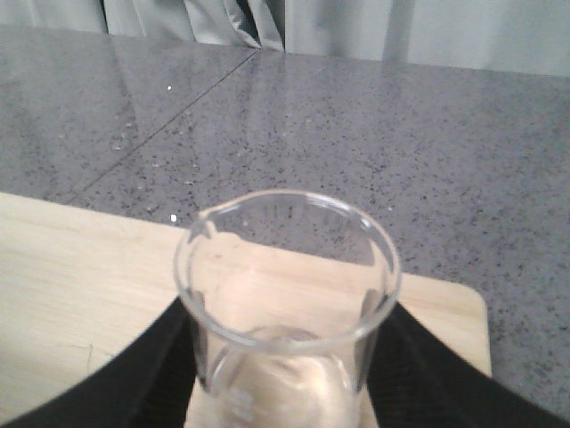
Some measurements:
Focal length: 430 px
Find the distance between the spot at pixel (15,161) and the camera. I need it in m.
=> 0.284 meters
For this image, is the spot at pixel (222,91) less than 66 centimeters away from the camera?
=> yep
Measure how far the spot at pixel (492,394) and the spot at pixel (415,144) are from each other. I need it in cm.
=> 25.1 centimeters
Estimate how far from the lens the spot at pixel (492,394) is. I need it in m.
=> 0.070 meters
